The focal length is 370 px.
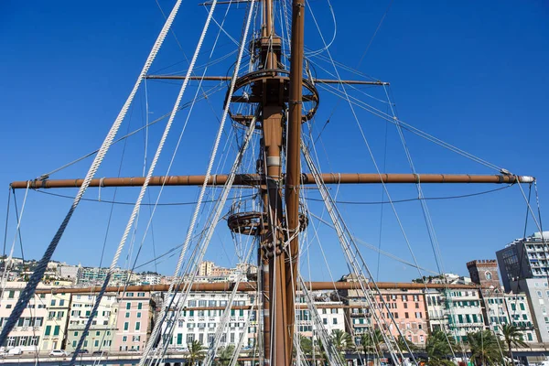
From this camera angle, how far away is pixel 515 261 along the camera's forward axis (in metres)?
79.2

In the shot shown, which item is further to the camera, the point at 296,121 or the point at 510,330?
the point at 510,330

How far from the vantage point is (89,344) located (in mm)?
47375

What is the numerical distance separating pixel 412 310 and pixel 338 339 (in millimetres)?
20531

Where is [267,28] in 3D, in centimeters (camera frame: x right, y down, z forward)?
(-24, -547, 1320)

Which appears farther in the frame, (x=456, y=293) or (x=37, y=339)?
(x=456, y=293)

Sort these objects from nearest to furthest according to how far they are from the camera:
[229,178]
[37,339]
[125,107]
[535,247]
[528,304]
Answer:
[125,107], [229,178], [37,339], [528,304], [535,247]

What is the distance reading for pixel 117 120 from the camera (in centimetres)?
489

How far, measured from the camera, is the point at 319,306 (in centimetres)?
5225

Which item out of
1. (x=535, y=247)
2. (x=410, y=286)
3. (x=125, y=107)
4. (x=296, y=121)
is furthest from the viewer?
(x=535, y=247)

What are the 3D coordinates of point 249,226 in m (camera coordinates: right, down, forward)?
(-1.20, 2.08, 17.80)

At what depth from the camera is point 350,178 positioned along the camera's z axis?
1562 cm

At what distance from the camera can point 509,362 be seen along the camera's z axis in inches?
1561

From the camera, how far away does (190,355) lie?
1575 inches

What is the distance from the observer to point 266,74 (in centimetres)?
1018

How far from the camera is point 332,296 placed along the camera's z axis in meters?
57.5

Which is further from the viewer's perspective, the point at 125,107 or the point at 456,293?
the point at 456,293

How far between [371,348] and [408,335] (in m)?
14.2

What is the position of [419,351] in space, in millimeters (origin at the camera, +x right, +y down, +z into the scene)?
(16955, 19736, 43531)

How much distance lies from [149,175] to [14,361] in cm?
4310

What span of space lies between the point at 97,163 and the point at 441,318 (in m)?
57.0

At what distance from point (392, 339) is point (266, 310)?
6.40 metres

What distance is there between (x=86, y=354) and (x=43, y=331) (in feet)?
27.9
